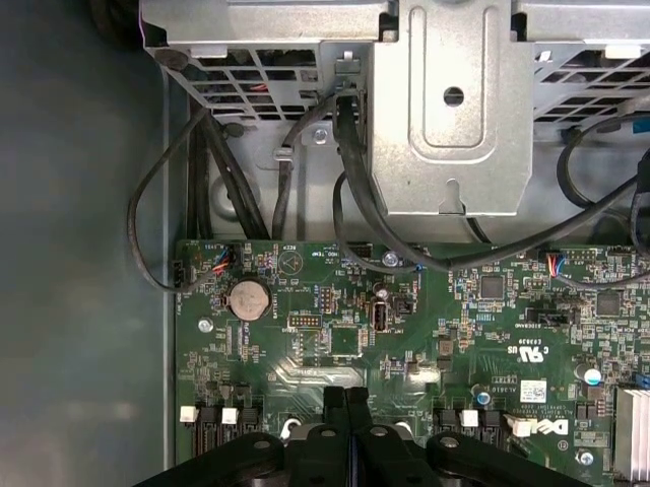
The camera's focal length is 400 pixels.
* **depth of the perforated grey metal drive cage @ (451, 132) (cm):** 12
* **the point at (108, 204) observed depth (cm):** 15
* **the perforated grey metal drive cage @ (451, 132) to the point at (452, 220) dist (cm):** 10
* **nearest pick (the point at (434, 260), the point at (446, 20)):** point at (446, 20)
* **depth reading for the point at (452, 220) (cm):** 22
* **the point at (154, 187) to the point at (108, 204) straight line (cm):** 4
* **distance from camera to the point at (154, 187) (cm):** 19
* **camera-to-point at (612, 272) distance (cm):** 20
